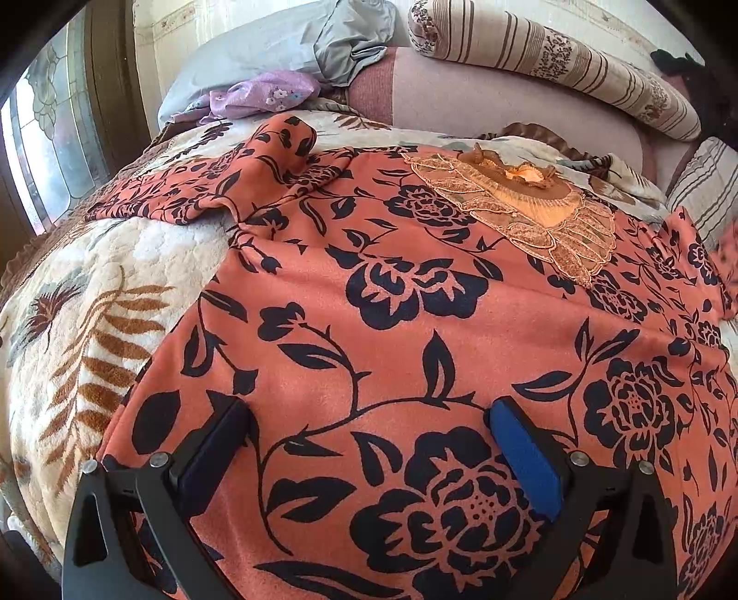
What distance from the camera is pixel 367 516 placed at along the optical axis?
0.08 meters

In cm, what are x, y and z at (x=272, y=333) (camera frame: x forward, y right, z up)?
(12.5, -4.4, -0.7)

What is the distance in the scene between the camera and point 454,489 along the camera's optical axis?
0.270ft

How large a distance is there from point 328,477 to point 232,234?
182mm

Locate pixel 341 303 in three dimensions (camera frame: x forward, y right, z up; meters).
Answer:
(0.134, -0.012, 0.007)

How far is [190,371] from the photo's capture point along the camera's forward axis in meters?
0.11

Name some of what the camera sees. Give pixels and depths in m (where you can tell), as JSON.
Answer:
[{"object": "striped bolster", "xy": [554, 56]}, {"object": "grey pillow", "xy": [277, 51]}, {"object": "crumpled lilac cloth", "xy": [258, 95], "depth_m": 0.371}, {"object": "dress", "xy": [392, 323], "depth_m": 0.126}, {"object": "leaf-print blanket", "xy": [92, 296]}]

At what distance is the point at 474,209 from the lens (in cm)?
21.3

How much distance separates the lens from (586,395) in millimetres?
97

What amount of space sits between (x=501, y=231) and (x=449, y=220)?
42mm

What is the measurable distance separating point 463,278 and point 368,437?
0.08m

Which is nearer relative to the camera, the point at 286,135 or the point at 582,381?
the point at 582,381

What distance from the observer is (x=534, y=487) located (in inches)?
2.55

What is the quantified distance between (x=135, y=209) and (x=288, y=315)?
0.906 ft

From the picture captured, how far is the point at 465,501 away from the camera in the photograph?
0.08m

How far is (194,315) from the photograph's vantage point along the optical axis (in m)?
0.12

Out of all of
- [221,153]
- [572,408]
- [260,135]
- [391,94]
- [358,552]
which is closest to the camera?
[358,552]

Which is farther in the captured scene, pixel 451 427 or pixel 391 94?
pixel 391 94
